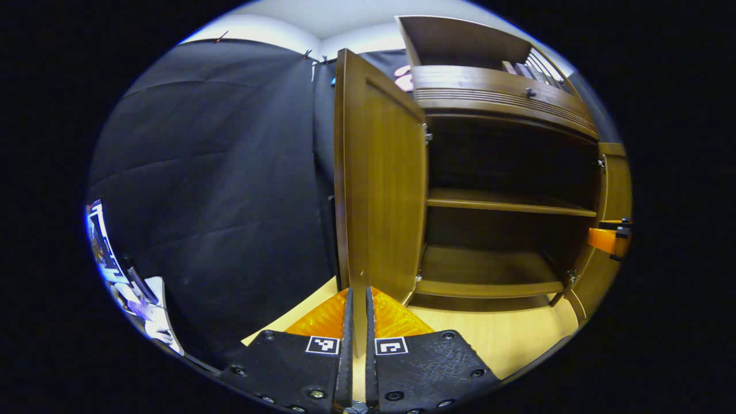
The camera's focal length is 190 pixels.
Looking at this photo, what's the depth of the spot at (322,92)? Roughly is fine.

0.75 m, roughly.

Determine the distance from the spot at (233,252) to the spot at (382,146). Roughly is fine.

Somewhere around 0.69 m.

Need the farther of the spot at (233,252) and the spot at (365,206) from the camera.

Looks like the spot at (233,252).

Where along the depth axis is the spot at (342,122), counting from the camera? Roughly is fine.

Roughly 0.12 m from the viewpoint.

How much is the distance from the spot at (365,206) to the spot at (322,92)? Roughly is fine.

Close to 0.93 m.

